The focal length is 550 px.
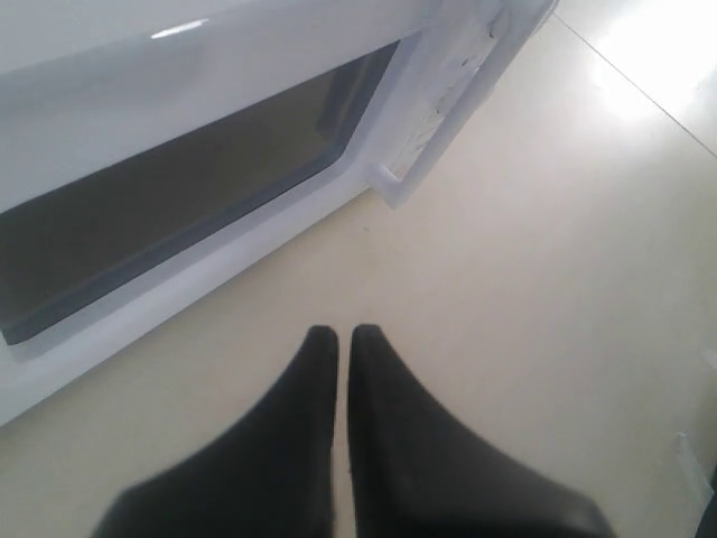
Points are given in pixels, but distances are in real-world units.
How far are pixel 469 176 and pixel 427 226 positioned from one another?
0.083 meters

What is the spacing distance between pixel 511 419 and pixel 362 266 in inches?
6.01

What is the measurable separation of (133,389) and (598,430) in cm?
32.2

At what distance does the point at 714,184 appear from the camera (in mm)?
617

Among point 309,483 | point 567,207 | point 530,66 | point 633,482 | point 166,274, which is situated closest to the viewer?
point 309,483

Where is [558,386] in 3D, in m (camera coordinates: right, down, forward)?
(0.151, 0.106, 0.415)

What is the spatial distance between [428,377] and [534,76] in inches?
15.76

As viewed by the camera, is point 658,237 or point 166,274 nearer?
point 166,274

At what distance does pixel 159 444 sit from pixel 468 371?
211 millimetres

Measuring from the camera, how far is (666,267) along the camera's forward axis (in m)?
0.522

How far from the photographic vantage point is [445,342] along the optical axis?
0.405 meters

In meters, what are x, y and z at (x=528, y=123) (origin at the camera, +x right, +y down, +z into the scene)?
(0.180, -0.126, 0.579)

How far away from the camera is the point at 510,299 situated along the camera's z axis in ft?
1.459

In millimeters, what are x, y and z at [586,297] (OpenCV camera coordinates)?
(195, 45, 471)

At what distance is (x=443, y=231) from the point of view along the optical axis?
465 mm

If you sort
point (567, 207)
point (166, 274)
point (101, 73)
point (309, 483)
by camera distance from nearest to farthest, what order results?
point (309, 483) < point (101, 73) < point (166, 274) < point (567, 207)

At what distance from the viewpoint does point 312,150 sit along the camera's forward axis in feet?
1.175

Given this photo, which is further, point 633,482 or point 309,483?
point 633,482

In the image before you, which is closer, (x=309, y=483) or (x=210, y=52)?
(x=309, y=483)

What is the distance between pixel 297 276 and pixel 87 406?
15.6cm

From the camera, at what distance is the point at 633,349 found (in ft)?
1.498

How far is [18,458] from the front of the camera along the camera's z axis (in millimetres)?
296

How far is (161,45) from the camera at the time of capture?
0.535 feet
